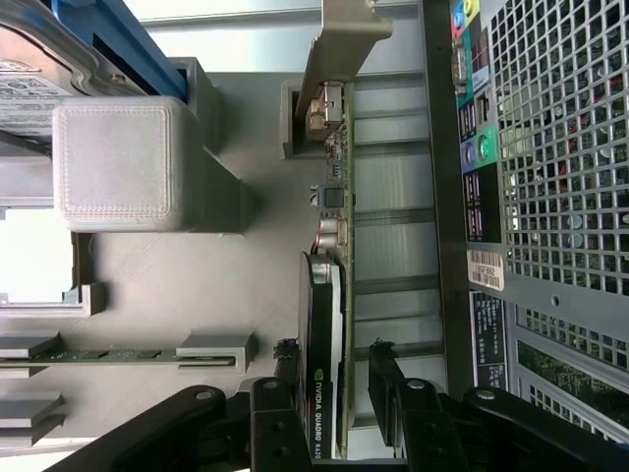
A straight line from the silvery metal bracket at (344, 38) to pixel (543, 173) would be 0.089m long.
The direct distance between the thin black expansion card at (324, 296) and pixel (538, 200) works out to 0.088m.
Going straight from pixel (83, 381) to pixel (455, 300) covers 0.216m.
